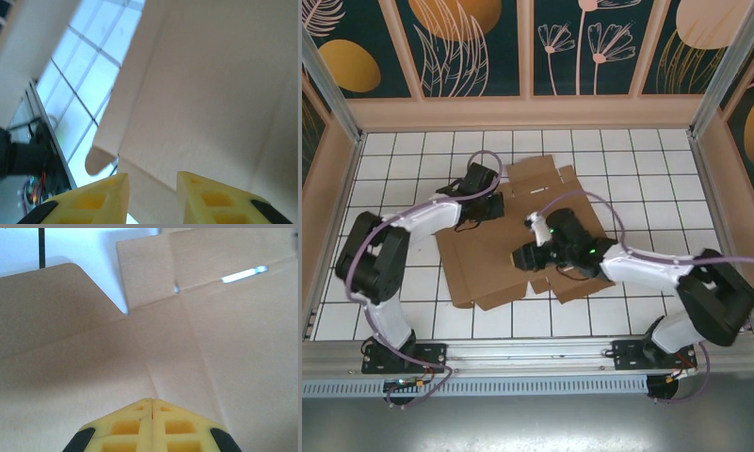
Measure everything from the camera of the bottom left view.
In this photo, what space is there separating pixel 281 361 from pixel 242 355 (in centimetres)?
5.4

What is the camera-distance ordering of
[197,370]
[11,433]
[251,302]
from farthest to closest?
[251,302]
[197,370]
[11,433]

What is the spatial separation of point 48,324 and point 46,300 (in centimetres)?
1.8

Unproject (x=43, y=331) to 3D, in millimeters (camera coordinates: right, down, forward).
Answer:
(-75, -7, 131)

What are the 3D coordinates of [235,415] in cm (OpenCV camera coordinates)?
(8.5, 7.2, 17.7)

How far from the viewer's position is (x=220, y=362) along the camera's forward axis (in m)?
0.175

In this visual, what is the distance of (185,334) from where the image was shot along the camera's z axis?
16.5 centimetres

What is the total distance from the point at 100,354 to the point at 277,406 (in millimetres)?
190

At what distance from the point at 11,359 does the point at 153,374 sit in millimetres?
103

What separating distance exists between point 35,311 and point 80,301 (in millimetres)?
32

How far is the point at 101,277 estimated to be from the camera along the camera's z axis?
0.145m

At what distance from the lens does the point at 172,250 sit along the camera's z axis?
0.540 feet

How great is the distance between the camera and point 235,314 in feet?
0.597

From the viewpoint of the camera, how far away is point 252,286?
19.0cm

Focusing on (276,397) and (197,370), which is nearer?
(197,370)

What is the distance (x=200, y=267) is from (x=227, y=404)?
132 millimetres

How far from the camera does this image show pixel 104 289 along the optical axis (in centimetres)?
14.5

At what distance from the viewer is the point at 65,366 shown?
0.135 m

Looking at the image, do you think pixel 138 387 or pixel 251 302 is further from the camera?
pixel 251 302

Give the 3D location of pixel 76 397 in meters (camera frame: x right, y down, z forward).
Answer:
(-0.053, 0.042, 0.136)

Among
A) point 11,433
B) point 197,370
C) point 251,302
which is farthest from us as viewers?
point 251,302

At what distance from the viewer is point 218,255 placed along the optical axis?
179 mm

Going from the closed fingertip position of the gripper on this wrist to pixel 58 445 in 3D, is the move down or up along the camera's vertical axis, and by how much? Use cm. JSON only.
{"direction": "down", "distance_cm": 4.1}

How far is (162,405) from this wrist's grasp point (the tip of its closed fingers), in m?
0.013

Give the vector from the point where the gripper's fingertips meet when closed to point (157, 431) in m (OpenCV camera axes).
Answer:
(0.002, -0.003, -0.031)

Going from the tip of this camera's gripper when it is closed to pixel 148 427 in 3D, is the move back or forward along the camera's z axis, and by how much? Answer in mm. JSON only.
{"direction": "back", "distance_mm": 28}

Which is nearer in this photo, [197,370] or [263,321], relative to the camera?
[197,370]
